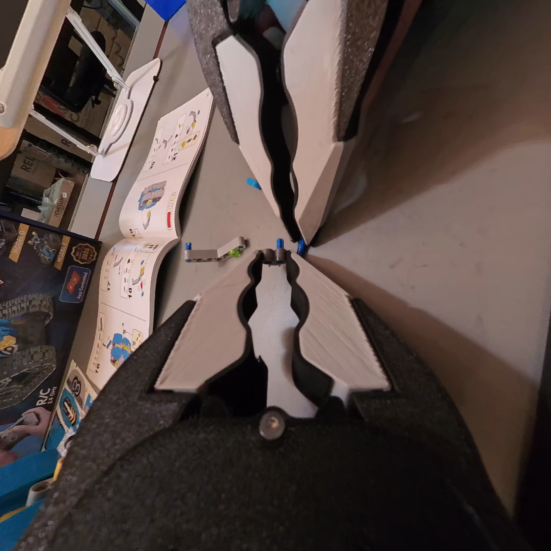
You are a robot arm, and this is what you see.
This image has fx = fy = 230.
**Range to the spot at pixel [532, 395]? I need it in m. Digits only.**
0.084

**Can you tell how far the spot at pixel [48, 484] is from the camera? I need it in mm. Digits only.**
107

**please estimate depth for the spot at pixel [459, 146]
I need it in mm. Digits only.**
114

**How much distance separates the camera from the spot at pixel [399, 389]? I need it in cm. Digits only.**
6.3

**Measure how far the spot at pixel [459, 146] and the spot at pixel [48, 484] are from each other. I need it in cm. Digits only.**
25.4

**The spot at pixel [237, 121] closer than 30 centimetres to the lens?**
Yes.

